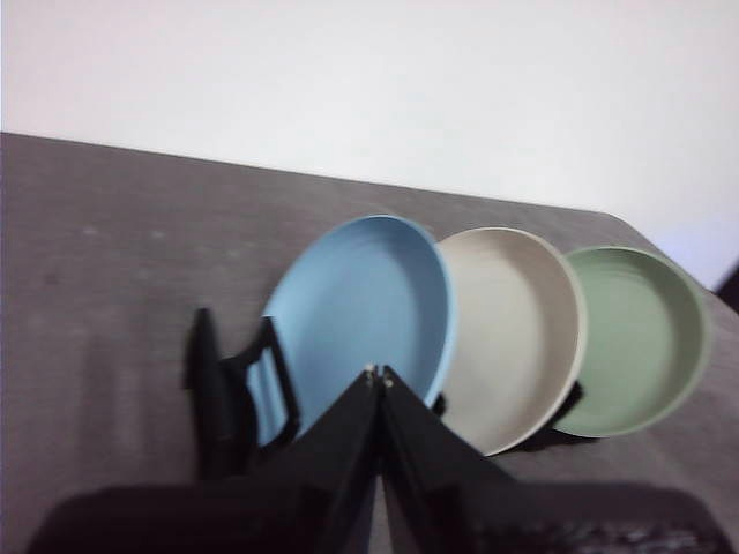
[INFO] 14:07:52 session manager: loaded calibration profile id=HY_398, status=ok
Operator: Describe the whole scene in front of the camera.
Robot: Three round dishes, one blue, one cream and one green, stand tilted in a row, held up by a black rack on a dark grey-brown surface. A plain white background is behind them, and dark gripper parts show blurrily at the bottom of the view.
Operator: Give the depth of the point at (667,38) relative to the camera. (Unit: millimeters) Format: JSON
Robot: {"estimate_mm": 879}
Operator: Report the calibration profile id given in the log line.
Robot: The calibration profile id is HY_398.
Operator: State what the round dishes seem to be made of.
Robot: Probably plastic
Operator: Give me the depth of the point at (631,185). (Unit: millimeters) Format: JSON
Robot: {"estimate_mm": 1097}
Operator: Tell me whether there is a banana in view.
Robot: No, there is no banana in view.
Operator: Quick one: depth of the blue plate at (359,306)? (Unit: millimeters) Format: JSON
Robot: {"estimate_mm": 425}
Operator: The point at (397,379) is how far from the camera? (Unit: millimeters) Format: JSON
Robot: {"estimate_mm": 119}
